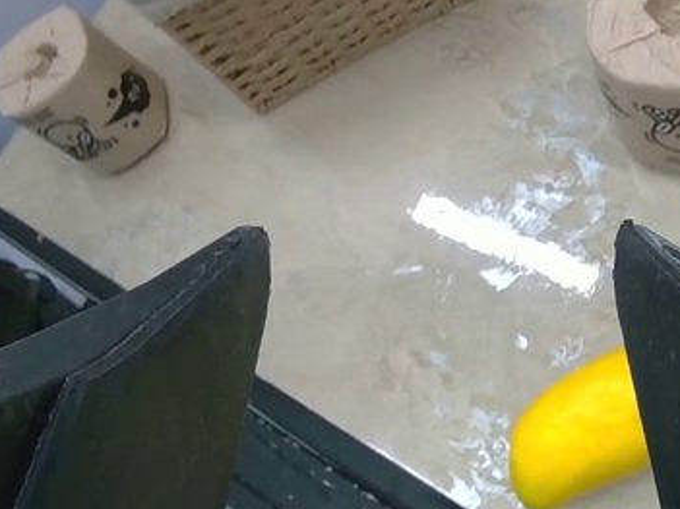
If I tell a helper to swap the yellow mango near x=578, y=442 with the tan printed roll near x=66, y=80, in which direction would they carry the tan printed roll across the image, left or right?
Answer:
right
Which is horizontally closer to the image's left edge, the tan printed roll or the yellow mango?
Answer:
the tan printed roll
